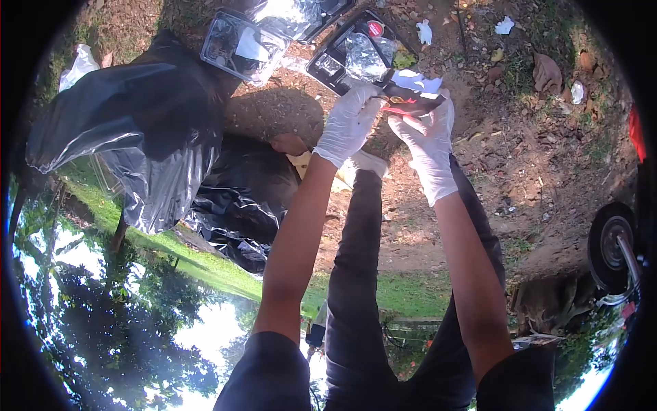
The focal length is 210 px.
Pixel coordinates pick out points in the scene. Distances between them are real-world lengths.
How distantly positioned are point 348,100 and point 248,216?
0.56 meters

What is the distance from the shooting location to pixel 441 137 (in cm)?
28.9

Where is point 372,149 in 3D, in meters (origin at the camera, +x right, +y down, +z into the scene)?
(0.157, -0.234, 0.769)

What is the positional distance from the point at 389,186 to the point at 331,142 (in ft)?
2.23

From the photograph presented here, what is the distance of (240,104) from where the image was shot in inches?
26.50

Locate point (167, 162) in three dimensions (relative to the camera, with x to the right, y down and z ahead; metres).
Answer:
(-0.338, -0.100, 0.326)

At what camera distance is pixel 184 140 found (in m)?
0.34

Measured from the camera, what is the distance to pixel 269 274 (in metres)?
0.32

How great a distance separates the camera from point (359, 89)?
0.921ft

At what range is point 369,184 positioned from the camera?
69.8 centimetres

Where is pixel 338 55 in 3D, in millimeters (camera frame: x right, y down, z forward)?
(17, -415, 446)

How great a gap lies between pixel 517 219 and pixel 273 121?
4.397 ft

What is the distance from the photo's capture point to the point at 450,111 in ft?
1.65

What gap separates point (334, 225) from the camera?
1.35m

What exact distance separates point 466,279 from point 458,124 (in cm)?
54.2

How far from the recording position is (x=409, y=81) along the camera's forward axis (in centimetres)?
24.2
